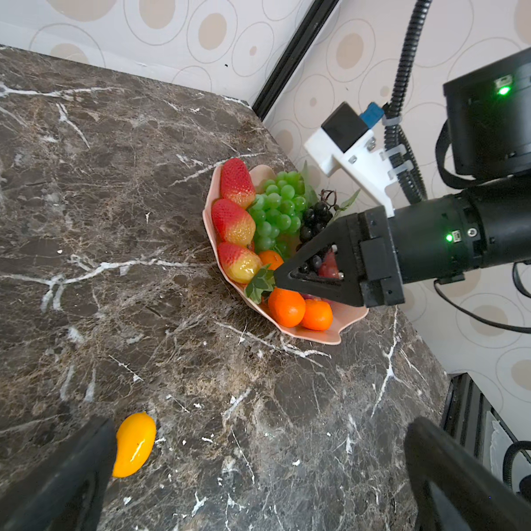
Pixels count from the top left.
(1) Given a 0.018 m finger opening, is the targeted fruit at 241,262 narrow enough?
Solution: no
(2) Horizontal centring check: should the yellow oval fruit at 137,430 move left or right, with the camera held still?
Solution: right
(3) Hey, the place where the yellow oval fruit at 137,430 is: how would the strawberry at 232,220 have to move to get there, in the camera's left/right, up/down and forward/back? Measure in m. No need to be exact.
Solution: 0.06 left / 0.16 down / 0.11 back
